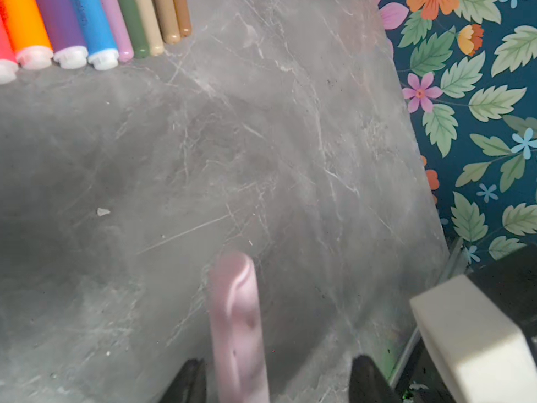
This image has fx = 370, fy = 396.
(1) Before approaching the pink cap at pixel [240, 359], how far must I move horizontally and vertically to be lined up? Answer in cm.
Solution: Left: 0.9 centimeters, up: 1.2 centimeters
